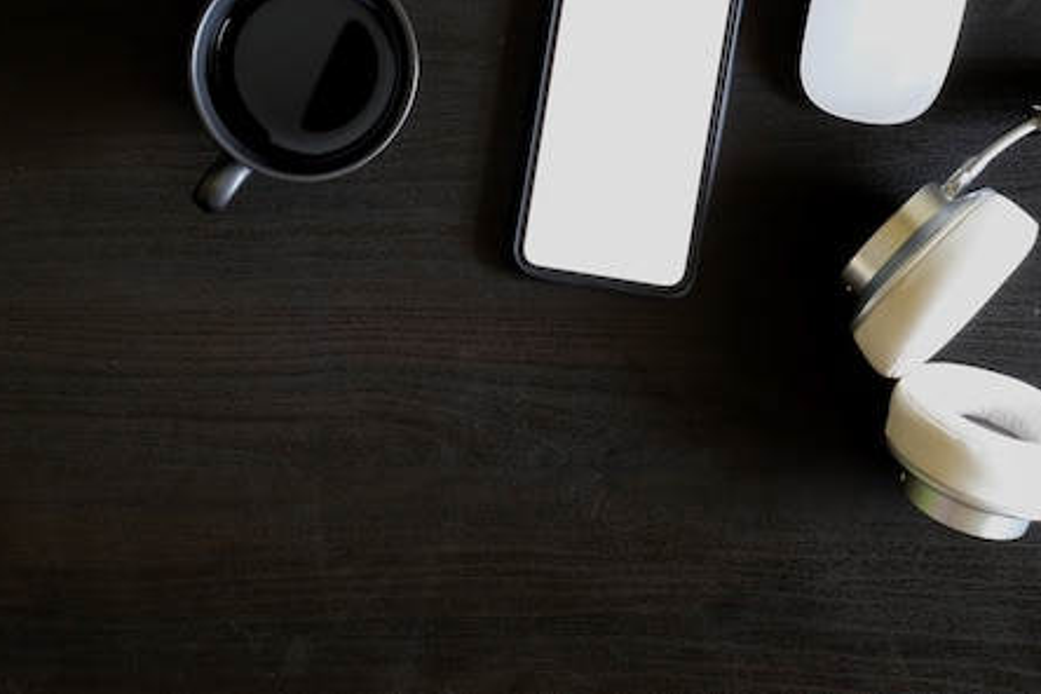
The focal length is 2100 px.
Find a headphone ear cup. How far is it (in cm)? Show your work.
Position in the image: (936, 275)
Opposite edges: (861, 350), (1011, 202)
Span in pixels = sqrt((1011 - 861)**2 + (350 - 202)**2) = 211 px
True span ~ 7.7 cm
Distance from the camera = focal length * true span / span in pixels = 2100 * 7.7 / 211 = 76.6 cm
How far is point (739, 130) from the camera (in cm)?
80.3
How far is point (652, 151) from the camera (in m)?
0.80
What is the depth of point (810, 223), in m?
0.81
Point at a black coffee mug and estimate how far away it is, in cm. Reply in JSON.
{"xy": [301, 71], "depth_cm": 77.3}
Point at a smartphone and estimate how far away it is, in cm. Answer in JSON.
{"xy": [629, 99], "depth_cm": 79.5}
